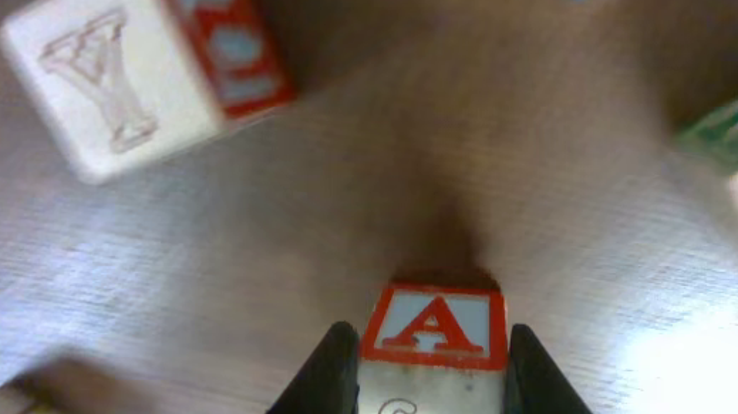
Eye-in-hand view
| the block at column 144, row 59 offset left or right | Left by 4.6 cm |
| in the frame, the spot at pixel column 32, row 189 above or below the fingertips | Above |
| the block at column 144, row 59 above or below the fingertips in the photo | Above |
